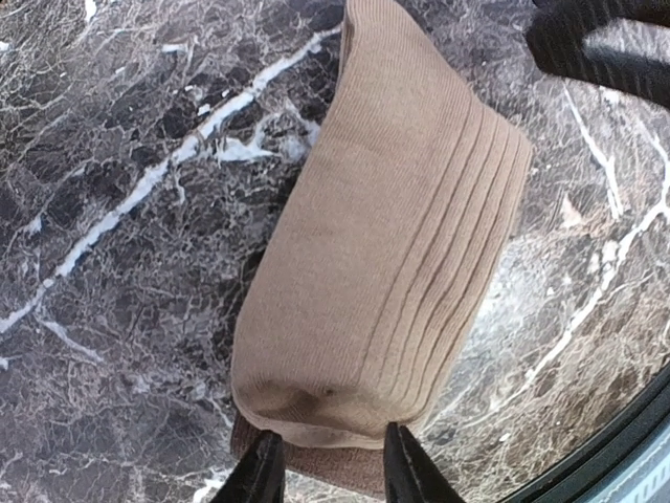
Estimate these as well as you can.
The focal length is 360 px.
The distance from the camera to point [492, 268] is 11.9 centimetres.
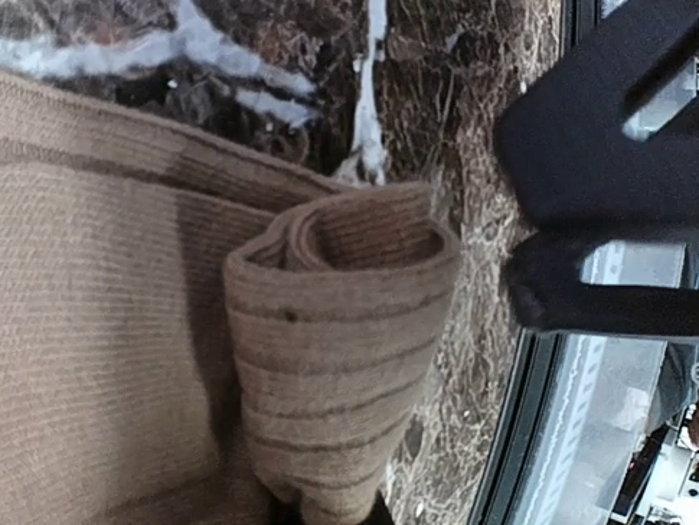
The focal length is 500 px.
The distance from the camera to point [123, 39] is 5.8 centimetres.
